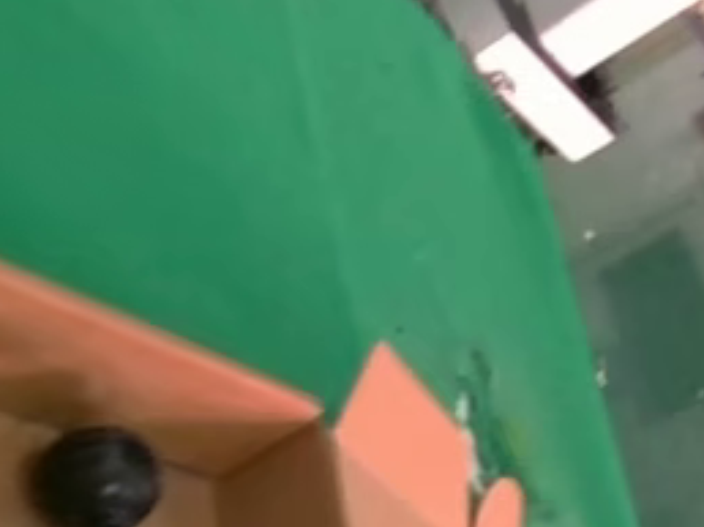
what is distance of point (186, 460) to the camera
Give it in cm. 36.0 centimetres
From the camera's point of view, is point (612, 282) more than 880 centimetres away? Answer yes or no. no
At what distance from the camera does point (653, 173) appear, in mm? 4796 millimetres
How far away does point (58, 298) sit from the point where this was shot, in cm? 28.1 centimetres
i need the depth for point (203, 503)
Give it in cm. 36.6 centimetres
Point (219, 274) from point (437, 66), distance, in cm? 41.9 centimetres
